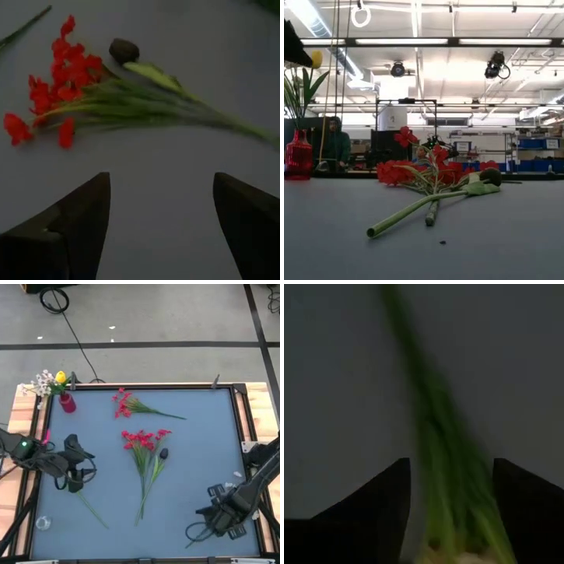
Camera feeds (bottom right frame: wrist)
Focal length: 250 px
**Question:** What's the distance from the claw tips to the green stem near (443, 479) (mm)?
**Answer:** 49 mm

